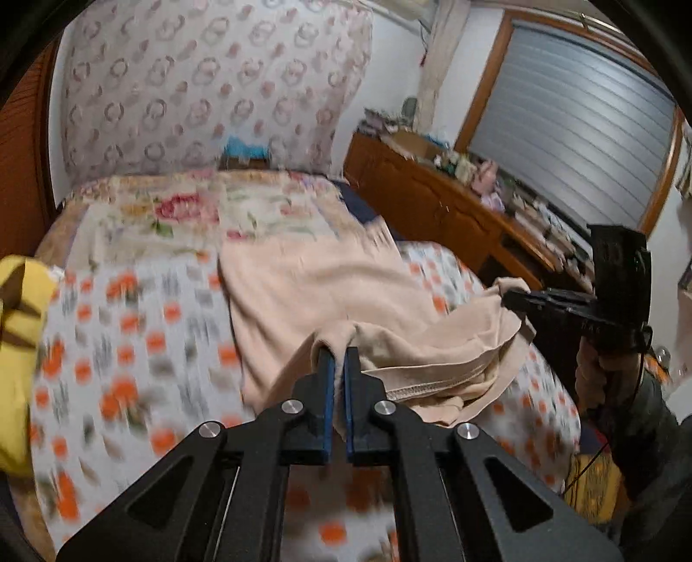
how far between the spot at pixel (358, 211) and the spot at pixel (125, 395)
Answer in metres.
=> That's roughly 1.168 m.
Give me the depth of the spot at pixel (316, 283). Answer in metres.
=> 0.296 m, roughly.
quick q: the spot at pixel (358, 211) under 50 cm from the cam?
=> Nope
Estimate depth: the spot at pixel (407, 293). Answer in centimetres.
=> 32.4 cm or so.
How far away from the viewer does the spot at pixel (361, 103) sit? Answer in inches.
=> I'd say 69.7 in.
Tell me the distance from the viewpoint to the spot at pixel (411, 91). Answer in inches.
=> Looks like 69.2 in.
